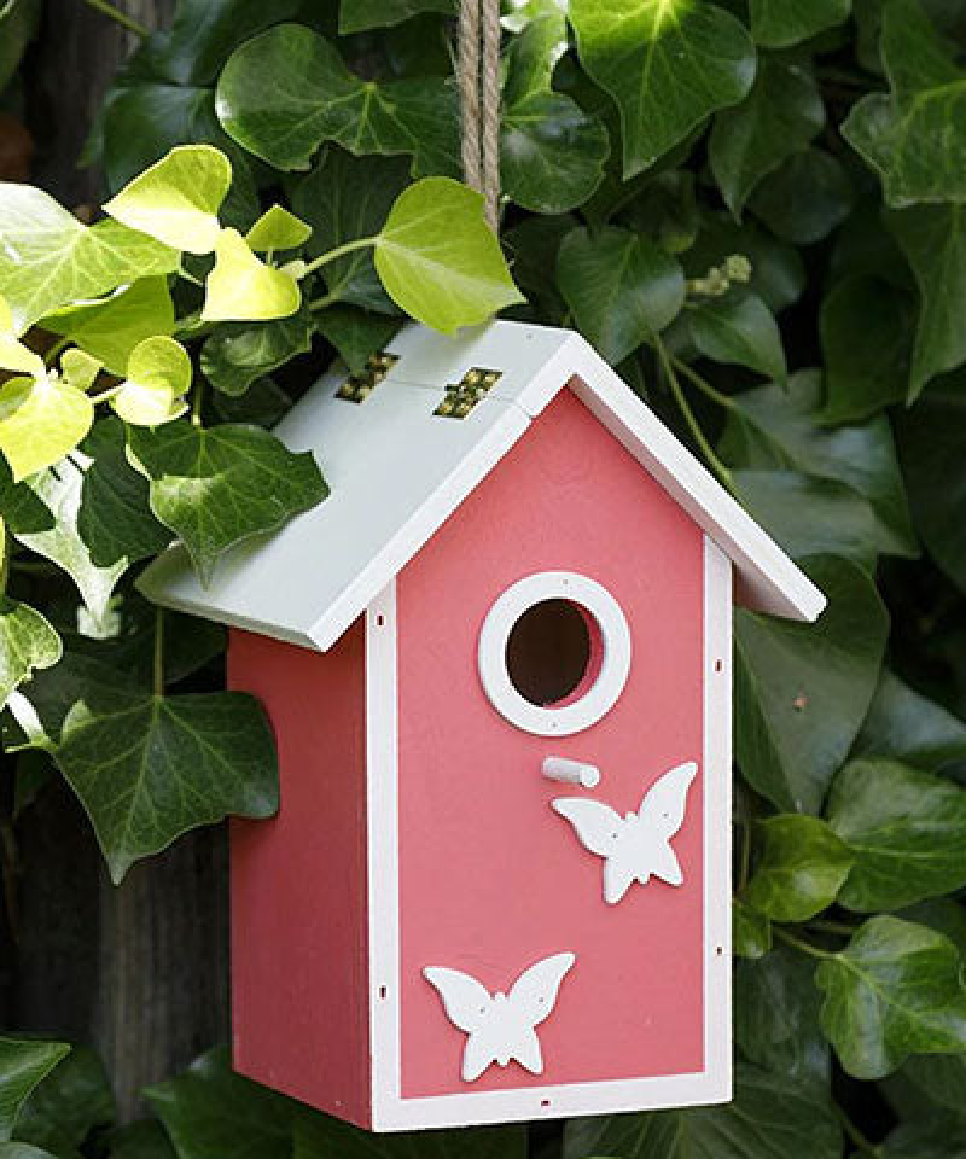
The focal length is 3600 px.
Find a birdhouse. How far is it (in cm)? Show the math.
Pixel: (491, 742)
Endpoints: (476, 1119), (505, 322)
Apparent span = √((505 − 476)² + (1119 − 322)²) = 798 px
True span ≈ 22.2 cm
Depth = focal length × true span / apparent span = 3600 × 22.2 / 798 = 100.2 cm
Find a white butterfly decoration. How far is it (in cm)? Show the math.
Pixel: (501, 1012)
Endpoints: (457, 1027), (575, 959)
Apparent span = √((575 − 457)² + (1027 − 959)²) = 136 px
True span ≈ 3.8 cm
Depth = focal length × true span / apparent span = 3600 × 3.8 / 136 = 100.6 cm
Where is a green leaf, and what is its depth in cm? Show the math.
Pixel: (150, 756)
Endpoints: (15, 713), (276, 798)
Apparent span = √((276 − 15)² + (798 − 713)²) = 274 px
True span ≈ 7.9 cm
Depth = focal length × true span / apparent span = 3600 × 7.9 / 274 = 103.8 cm
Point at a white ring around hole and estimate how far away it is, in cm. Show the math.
Pixel: (604, 674)
Endpoints: (542, 735), (568, 573)
Apparent span = √((568 − 542)² + (735 − 573)²) = 164 px
True span ≈ 4.5 cm
Depth = focal length × true span / apparent span = 3600 × 4.5 / 164 = 98.8 cm
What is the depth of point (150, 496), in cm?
99.0
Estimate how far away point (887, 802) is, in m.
1.13
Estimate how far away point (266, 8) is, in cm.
110.3
